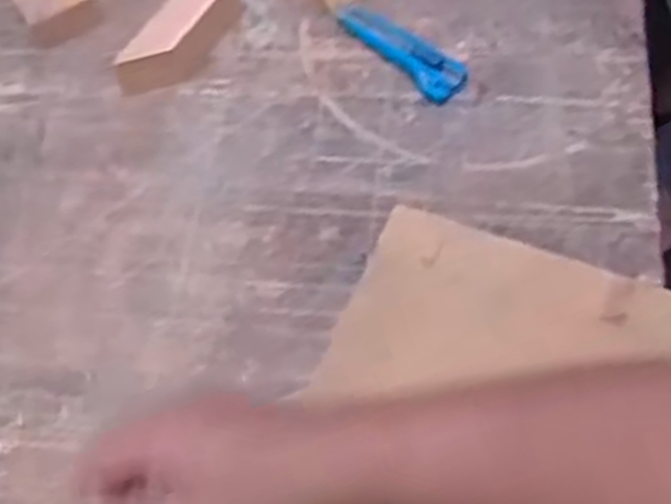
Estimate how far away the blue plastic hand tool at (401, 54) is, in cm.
80.8
